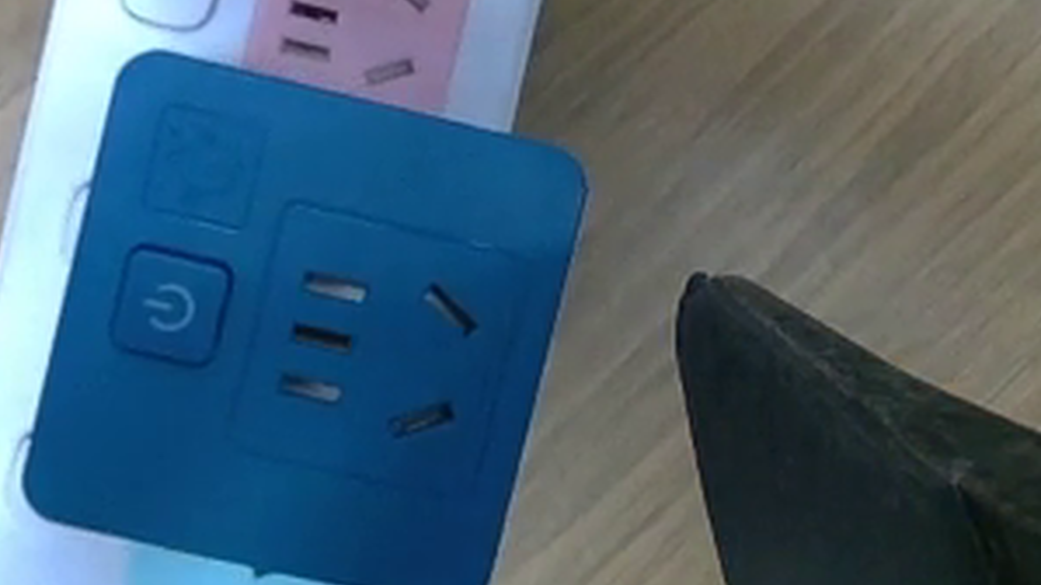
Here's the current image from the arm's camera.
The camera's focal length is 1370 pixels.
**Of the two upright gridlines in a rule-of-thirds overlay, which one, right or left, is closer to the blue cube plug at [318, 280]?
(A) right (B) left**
(B) left

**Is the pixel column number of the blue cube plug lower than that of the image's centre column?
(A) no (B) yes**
(B) yes

